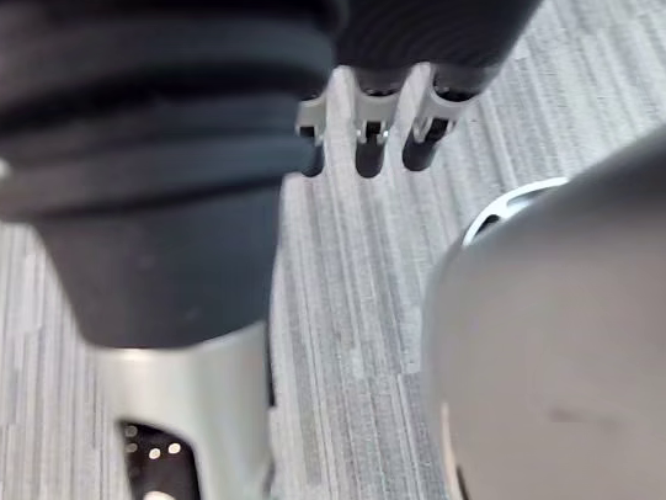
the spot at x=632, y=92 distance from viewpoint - 55.6 centimeters
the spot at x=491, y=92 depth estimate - 63.4 centimeters
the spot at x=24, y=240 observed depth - 113.3 centimeters
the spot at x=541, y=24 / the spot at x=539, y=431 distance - 68.9 centimeters
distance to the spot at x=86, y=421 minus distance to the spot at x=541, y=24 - 22.7 centimeters
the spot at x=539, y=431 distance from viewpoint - 16.4 centimeters
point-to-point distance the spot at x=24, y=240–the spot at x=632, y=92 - 154.8 centimeters
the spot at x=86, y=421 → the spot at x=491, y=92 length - 111.7 centimeters
